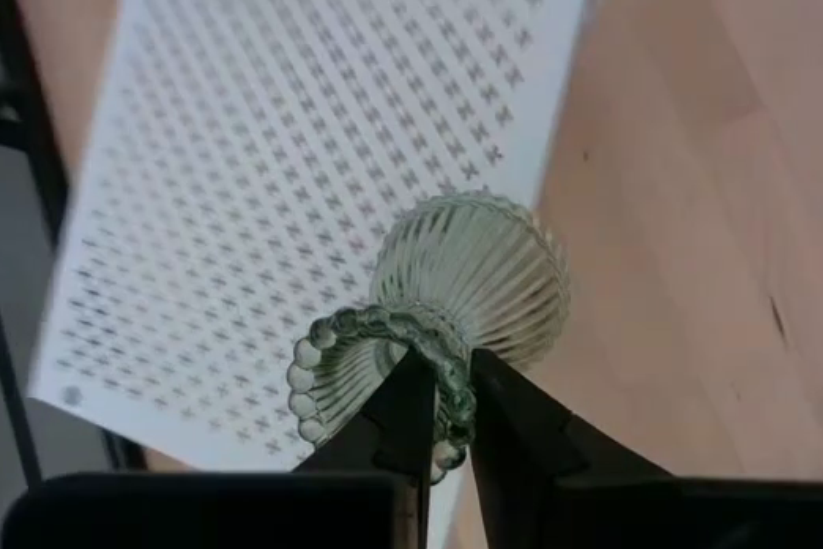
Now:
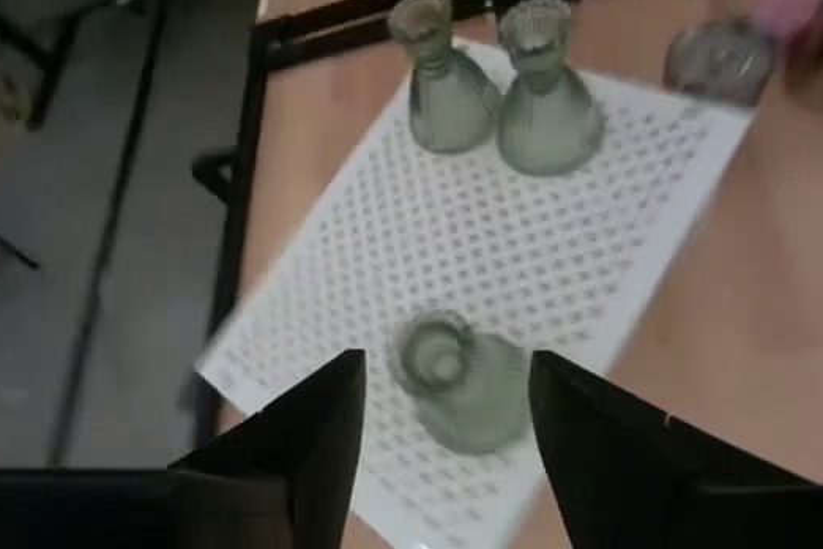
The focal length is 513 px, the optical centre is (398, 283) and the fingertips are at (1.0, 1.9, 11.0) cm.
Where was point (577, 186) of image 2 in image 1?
out of view
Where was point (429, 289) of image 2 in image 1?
[282, 160]
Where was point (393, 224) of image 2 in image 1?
[206, 90]
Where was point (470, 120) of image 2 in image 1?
out of view
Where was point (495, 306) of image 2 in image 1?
[373, 154]
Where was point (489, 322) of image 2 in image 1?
[372, 178]
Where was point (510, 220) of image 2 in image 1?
[356, 27]
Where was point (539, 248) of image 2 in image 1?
[407, 52]
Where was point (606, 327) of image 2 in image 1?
[522, 135]
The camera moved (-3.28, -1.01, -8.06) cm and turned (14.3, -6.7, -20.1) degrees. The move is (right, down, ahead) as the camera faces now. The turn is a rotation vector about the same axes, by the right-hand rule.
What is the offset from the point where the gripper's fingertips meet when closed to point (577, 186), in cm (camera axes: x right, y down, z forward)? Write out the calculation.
Same point in image 1: out of view, so can't triangulate
Depth ≈ 31.8 cm
Right of the camera = (x - centre x) · depth / focal length = (577 - 398) · 31.8 / 513 = 11.1 cm
Down from the camera = (y - centre y) · depth / focal length = (186 - 283) · 31.8 / 513 = -6.0 cm
Offset = (right, down, depth) - fingertips = (11.1, -6.0, 31.8) - (1.0, 1.9, 11.0) = (10.1, -7.9, 20.8) cm
Between the fingers? no
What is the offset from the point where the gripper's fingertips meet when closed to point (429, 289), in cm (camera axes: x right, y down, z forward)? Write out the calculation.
Same point in image 1: (282, 160)
Lens distortion: small
With the camera's turn undone = (282, 160) rotated by (-14.3, 6.7, 20.1) degrees = (371, 268)
Disparity in x = 371 - 429 = -58 px
Pixels from centre = 371 - 398 = -27 px
Depth = (focal length · move right - pixels from centre · move ahead) / disparity = (513 · (-3.28) - (-27) · (-8.06)) / (-58) = (-1682.64 - 217.62) / (-58) = -1900.26 / (-58) = 32.8 cm
Right of the camera = (x - centre x) · depth / focal length = (429 - 398) · 32.8 / 513 = 2.0 cm
Down from the camera = (y - centre y) · depth / focal length = (289 - 283) · 32.8 / 513 = 0.4 cm
Offset = (right, down, depth) - fingertips = (2.0, 0.4, 32.8) - (1.0, 1.9, 11.0) = (1.0, -1.5, 21.8) cm
Between the fingers? no
